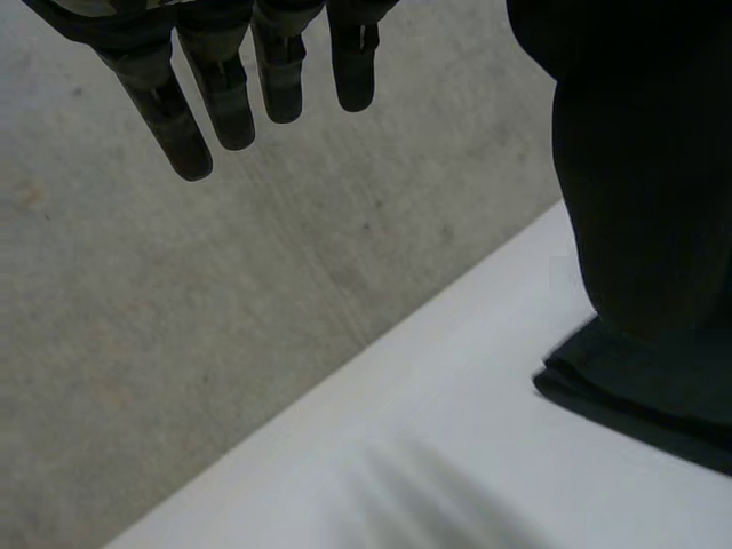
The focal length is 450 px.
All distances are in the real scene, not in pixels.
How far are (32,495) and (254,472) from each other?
0.923ft

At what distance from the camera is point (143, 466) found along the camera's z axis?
0.573m

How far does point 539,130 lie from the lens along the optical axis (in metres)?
0.789

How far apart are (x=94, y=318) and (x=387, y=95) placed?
0.518 metres

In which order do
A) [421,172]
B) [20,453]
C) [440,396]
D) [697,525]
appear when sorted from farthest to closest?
[421,172], [20,453], [440,396], [697,525]

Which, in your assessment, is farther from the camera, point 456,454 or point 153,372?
point 153,372

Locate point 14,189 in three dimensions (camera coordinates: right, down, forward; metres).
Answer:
(-0.421, -0.106, 0.531)

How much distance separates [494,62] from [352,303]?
480 mm

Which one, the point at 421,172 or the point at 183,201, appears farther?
the point at 421,172

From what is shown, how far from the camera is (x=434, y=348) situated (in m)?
0.521

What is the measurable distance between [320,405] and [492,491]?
32.3 centimetres

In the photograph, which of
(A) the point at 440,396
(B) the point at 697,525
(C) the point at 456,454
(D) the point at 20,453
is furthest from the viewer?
(D) the point at 20,453

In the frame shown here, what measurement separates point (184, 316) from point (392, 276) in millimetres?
303

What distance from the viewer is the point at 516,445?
297 millimetres

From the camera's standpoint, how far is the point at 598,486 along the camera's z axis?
23.7cm

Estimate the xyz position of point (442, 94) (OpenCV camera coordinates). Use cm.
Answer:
(12.1, -29.8, 72.5)

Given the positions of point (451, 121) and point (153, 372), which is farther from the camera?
point (451, 121)

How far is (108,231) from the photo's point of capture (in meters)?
0.563

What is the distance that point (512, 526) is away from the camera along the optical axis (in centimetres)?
24.5

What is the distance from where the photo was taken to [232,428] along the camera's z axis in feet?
2.000

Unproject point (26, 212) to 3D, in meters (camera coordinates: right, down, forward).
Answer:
(-0.409, -0.080, 0.534)

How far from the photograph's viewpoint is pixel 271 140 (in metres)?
0.633

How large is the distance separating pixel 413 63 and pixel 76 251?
1.819 feet
